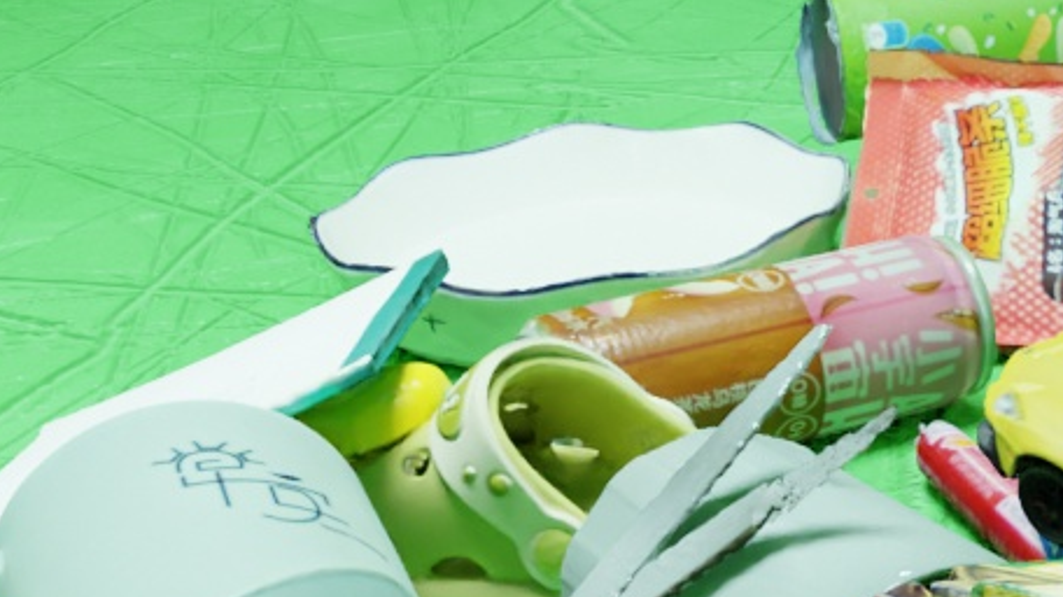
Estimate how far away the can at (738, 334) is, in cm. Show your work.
Edge pixels: (530, 337), (951, 249)
Physical span ~ 13.6 cm
Span in the image = sqrt((951 - 530)**2 + (337 - 249)**2) = 430 px
Focal length ~ 2140 px
Depth = focal length * physical span / span in the image = 2140 * 13.6 / 430 = 67.7 cm
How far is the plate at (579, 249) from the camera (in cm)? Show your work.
Edge pixels: (313, 232), (848, 174)
Physical span ~ 20.8 cm
Span in the image = sqrt((848 - 313)**2 + (232 - 174)**2) = 538 px
Depth = focal length * physical span / span in the image = 2140 * 20.8 / 538 = 82.7 cm
